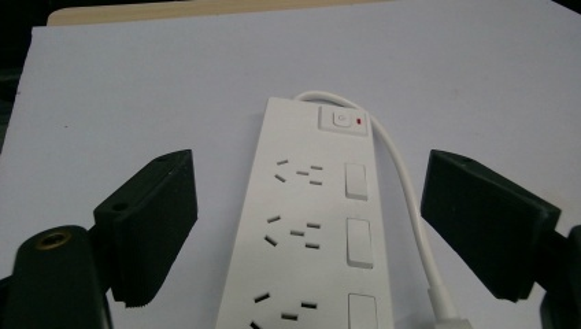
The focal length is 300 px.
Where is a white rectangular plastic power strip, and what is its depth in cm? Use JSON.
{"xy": [307, 281], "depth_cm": 15.3}
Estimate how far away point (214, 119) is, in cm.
26.0
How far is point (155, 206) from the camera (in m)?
0.076
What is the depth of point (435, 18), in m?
0.449
